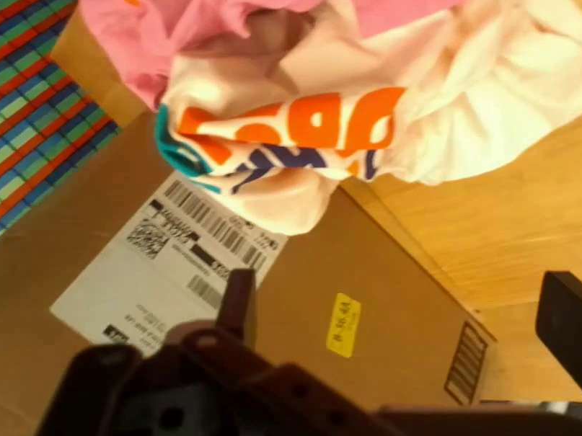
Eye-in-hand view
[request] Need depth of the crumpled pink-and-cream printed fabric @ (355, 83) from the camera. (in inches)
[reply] 11.8 inches
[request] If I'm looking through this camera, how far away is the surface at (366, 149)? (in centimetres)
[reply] 32.6 centimetres
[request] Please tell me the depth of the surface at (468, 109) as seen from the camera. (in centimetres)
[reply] 35.9 centimetres
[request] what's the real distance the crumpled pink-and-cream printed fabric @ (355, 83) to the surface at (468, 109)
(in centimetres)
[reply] 10.2 centimetres
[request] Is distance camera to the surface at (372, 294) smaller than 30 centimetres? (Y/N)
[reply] N
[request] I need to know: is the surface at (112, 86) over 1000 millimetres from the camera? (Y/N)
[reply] N
